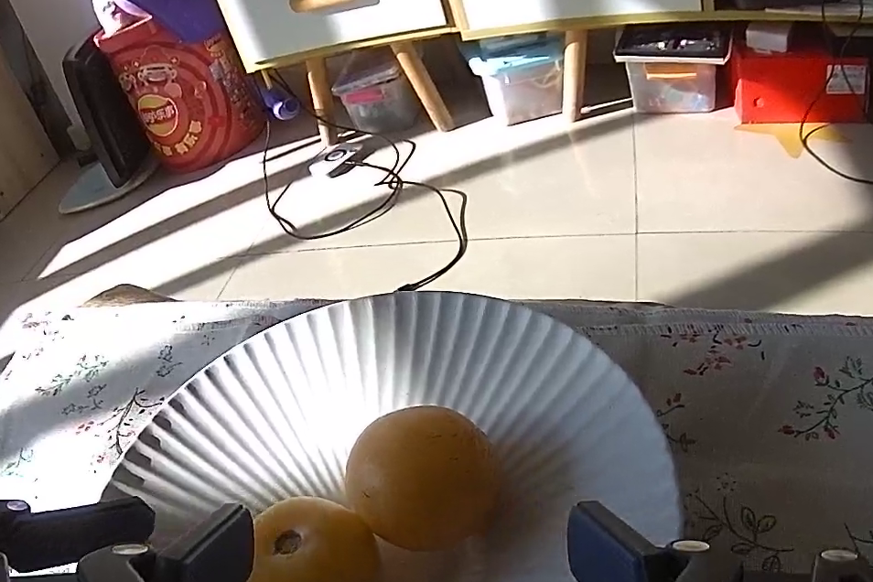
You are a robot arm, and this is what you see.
- Would a 22 mm slot accommodate the big yellow fruit at pixel (423,476) widthwise? Return a boolean.
- False
- Work out how far the big yellow fruit at pixel (423,476) is from the camera's viewpoint.
- 207 mm.
